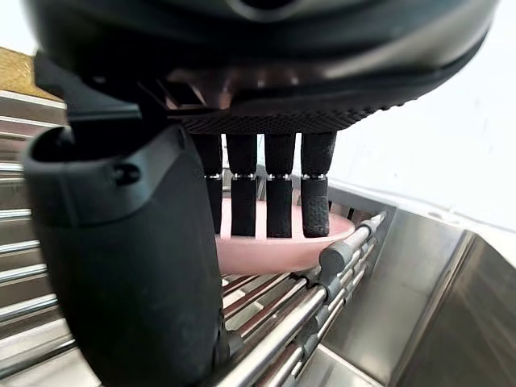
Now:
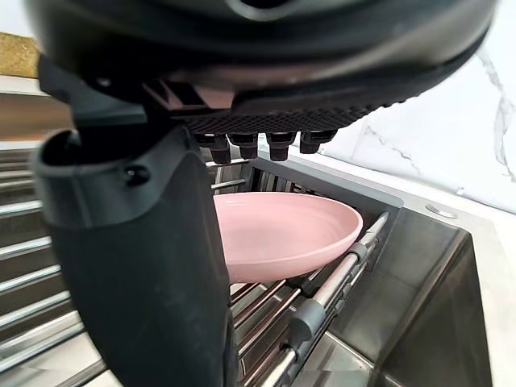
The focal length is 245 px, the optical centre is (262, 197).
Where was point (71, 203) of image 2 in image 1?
on the gripper
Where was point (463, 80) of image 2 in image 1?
[448, 106]
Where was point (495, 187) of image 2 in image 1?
[484, 204]
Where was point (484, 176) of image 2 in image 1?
[473, 193]
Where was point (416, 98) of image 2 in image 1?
[405, 123]
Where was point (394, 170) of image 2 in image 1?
[388, 189]
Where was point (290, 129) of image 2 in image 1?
on the gripper
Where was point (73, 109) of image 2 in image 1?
on the gripper
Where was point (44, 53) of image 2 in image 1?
on the gripper
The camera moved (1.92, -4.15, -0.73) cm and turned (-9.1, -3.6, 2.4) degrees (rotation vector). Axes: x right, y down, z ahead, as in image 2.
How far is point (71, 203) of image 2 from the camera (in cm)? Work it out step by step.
Same point in image 1: it moves with the camera, so can't triangulate
Depth ≈ 4.4 cm
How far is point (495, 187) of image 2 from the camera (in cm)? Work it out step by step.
Same point in image 1: (484, 204)
Lens distortion: small
Without the rotation = (484, 204) rotated by (9.1, 3.6, -2.4) degrees = (516, 154)
Shift in y = 154 - 187 = -33 px
Pixels from centre = 154 - 197 = -43 px
Depth = (focal length · move down - pixels from centre · move ahead) / shift = (245 · (-4.15) - (-43) · (-0.73)) / (-33) = (-1016.75 - 31.39) / (-33) = -1048.14 / (-33) = 31.8 cm
